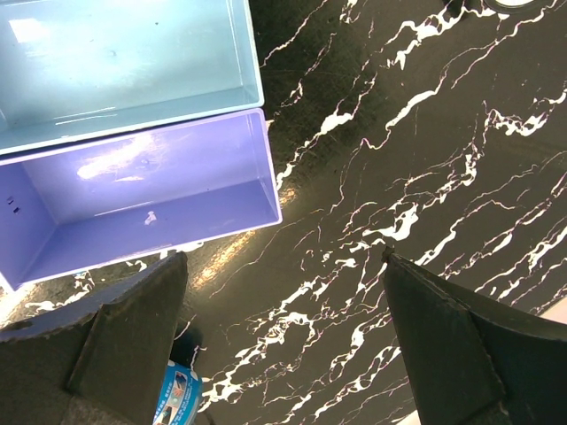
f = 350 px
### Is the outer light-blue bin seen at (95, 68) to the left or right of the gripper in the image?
Left.

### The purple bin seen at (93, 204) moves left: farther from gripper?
Yes.

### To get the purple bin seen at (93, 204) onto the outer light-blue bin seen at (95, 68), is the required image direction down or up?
Up.

